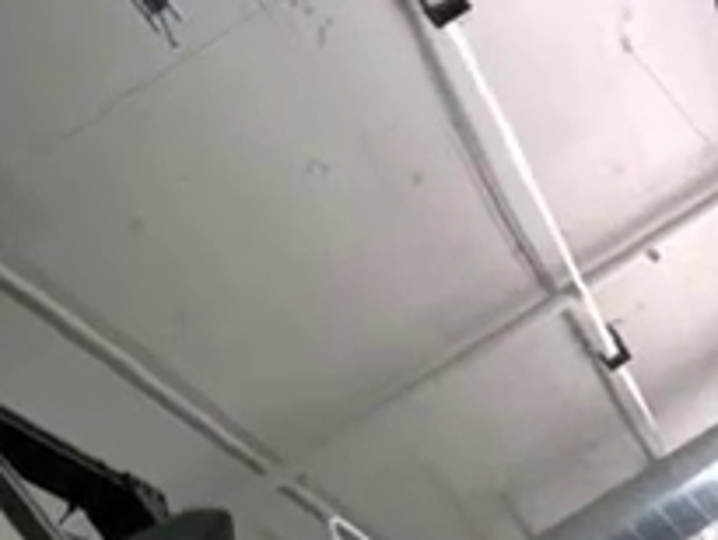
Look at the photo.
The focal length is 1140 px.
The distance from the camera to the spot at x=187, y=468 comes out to 10.5 feet.
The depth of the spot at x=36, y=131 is 7.7 feet.
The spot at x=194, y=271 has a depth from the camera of 8.9 feet.
